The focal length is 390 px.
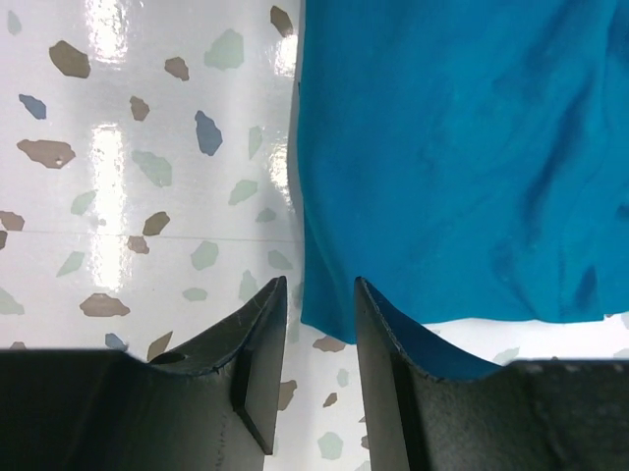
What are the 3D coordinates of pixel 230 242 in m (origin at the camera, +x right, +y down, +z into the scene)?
(-0.045, 0.001, 0.189)

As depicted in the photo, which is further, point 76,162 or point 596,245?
point 596,245

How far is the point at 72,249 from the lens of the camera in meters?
0.173

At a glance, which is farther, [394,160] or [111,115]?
[394,160]

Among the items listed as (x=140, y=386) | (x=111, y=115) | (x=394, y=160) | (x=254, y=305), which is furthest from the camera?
(x=394, y=160)

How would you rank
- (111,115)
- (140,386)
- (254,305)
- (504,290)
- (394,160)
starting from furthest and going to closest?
(504,290) > (394,160) > (111,115) > (254,305) > (140,386)

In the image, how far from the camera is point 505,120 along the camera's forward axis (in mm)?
197

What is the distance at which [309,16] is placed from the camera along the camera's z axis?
17.4 centimetres

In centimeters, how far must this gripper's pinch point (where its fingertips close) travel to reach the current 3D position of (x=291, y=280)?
5.2

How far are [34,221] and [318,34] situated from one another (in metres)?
0.151

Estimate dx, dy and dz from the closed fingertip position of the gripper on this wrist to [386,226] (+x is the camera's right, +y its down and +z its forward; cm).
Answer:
(3.4, -2.6, 4.9)

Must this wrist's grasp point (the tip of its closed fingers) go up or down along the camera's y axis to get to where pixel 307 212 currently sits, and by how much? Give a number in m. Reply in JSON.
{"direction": "up", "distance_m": 0.032}

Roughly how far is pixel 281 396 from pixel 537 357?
166 millimetres

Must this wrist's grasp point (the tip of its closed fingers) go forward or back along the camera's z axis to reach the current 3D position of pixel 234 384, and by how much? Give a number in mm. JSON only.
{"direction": "back", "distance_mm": 83}

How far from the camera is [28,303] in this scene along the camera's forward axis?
0.173 m

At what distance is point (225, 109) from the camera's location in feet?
0.579

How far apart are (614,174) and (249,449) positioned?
0.243 m

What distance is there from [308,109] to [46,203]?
12.3 cm

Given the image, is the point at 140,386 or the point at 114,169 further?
the point at 114,169

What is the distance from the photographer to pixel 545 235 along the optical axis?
0.217 m

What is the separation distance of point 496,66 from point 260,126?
12.3 centimetres

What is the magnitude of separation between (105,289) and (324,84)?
0.460 feet

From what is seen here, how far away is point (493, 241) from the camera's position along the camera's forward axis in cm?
21.5

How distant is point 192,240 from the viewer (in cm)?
18.4

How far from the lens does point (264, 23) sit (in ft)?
0.569

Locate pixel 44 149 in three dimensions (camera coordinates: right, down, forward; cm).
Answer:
(-11.8, -3.9, 16.3)

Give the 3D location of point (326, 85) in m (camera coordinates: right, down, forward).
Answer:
(0.002, -0.073, 0.179)
